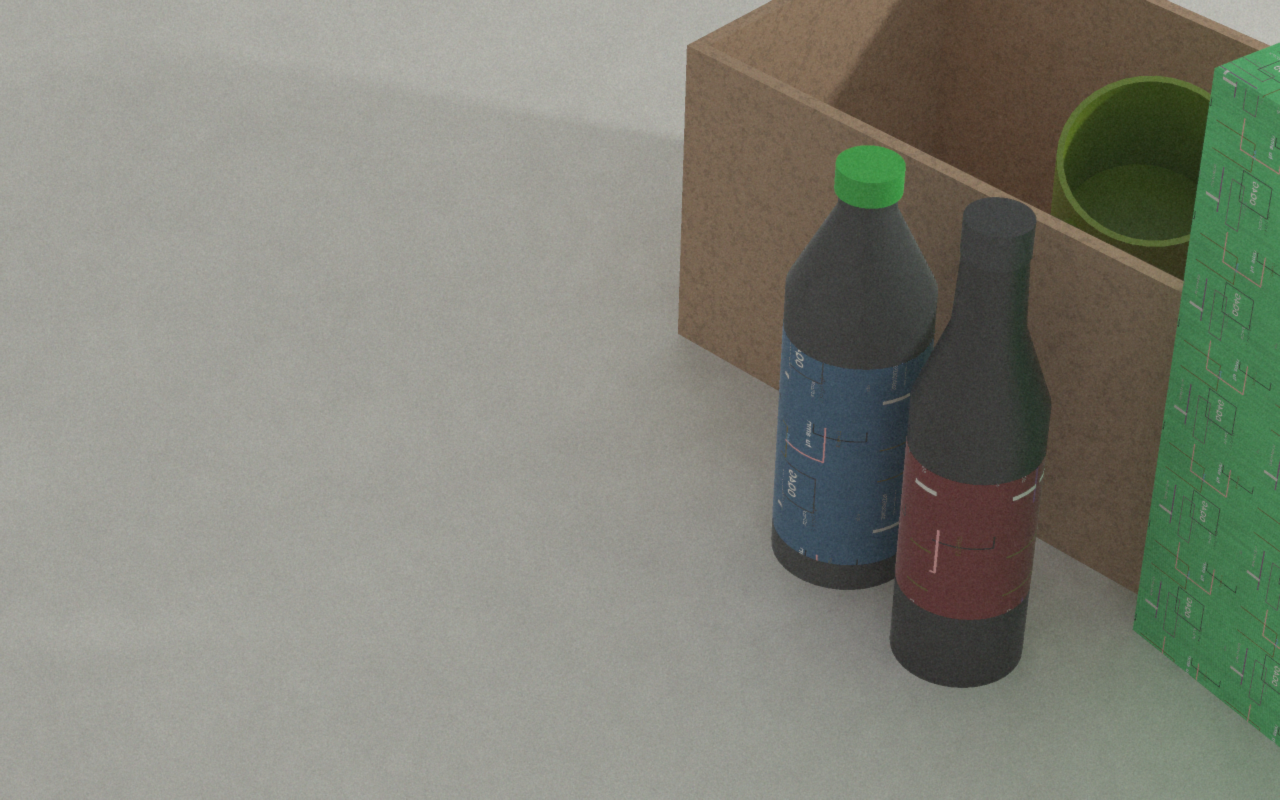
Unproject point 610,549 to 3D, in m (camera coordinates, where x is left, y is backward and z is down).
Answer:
(0.014, -1.503, 0.070)

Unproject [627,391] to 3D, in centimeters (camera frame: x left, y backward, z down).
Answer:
(0.6, -160.1, -0.4)

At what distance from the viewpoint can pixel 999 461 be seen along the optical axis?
53.31 inches

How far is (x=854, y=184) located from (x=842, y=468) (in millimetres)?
140

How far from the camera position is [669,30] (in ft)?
6.181

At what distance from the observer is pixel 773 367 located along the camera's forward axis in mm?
1599

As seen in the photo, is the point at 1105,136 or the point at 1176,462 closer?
the point at 1176,462

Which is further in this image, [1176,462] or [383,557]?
[383,557]

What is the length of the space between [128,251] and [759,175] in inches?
14.15

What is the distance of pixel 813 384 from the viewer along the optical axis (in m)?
1.420

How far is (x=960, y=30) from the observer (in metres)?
1.680

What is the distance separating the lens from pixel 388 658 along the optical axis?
1439 millimetres

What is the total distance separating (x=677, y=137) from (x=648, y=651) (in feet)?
1.417

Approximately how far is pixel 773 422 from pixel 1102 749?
0.879ft

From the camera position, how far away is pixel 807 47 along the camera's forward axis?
160.2cm

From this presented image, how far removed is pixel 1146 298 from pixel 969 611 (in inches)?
6.15

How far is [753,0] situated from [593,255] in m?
0.286

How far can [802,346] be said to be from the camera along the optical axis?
141.5 cm

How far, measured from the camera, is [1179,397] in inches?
54.17

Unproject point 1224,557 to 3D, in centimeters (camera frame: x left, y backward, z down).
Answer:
(-25.2, -138.8, 6.8)
